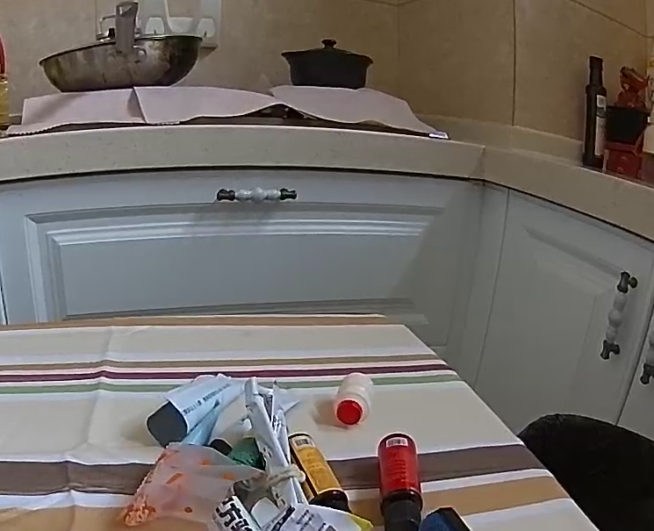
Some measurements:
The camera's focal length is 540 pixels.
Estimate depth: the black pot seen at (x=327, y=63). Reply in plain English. The black pot seen at (x=327, y=63) sits 105.3 cm from the camera.
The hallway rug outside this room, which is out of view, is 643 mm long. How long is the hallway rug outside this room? 643 mm
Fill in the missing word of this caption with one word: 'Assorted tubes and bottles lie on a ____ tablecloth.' Striped
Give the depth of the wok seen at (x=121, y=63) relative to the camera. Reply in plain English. Looking through the camera, the wok seen at (x=121, y=63) is about 85.0 cm away.
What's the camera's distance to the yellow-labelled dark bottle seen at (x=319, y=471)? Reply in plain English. The yellow-labelled dark bottle seen at (x=319, y=471) sits 26.9 cm from the camera.
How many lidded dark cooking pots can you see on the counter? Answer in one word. One
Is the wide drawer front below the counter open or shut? It is shut
